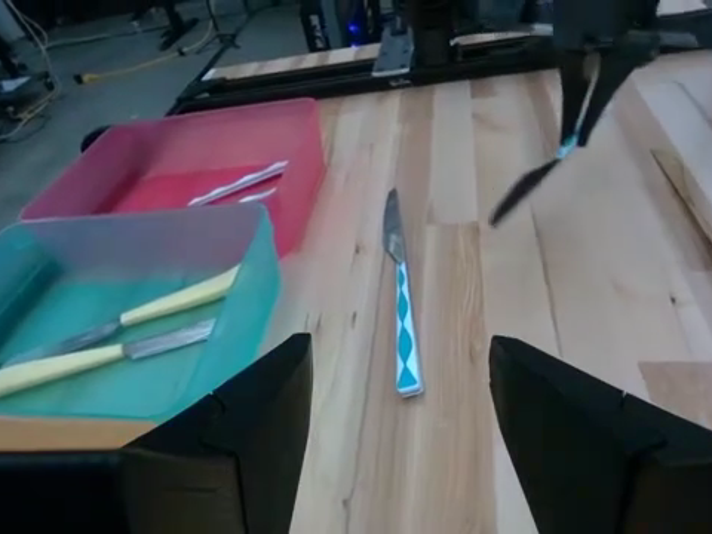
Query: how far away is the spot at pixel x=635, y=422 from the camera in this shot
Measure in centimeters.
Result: 6.5
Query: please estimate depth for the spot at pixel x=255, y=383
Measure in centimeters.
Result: 7.9
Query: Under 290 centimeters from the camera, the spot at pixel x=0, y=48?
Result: No.
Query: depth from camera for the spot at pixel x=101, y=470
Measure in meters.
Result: 0.035
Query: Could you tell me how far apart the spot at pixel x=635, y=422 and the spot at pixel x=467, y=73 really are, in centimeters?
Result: 60.7
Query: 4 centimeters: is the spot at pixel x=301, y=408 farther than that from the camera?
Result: Yes.
